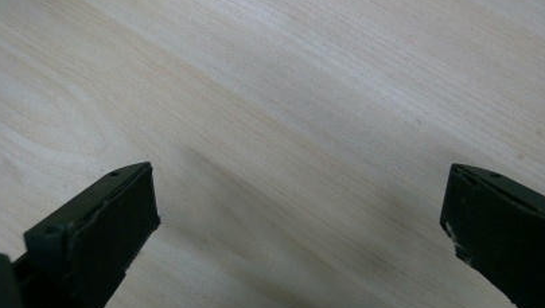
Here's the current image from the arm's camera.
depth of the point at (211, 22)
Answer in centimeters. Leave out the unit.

12.2

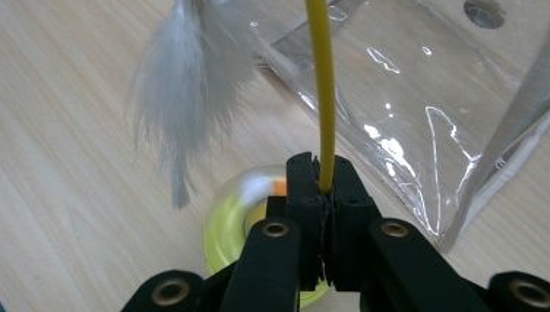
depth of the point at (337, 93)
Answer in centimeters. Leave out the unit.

30.0

